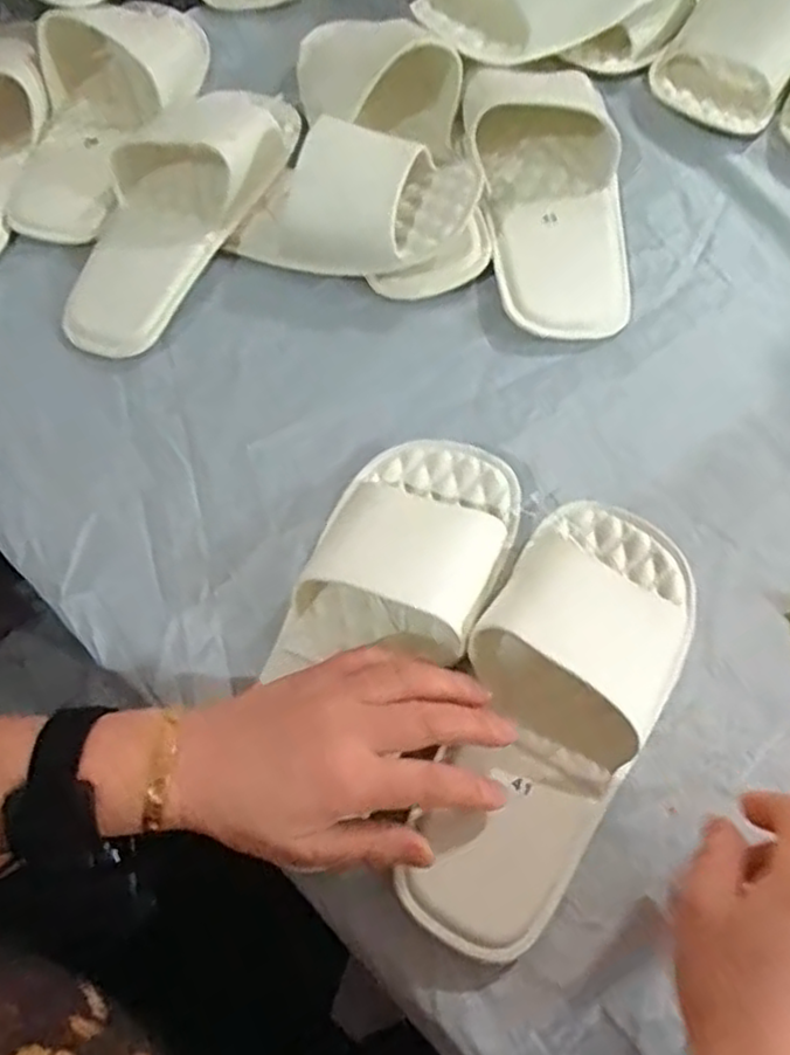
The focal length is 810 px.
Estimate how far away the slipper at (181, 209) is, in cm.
55.6
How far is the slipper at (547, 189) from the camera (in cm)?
55.6
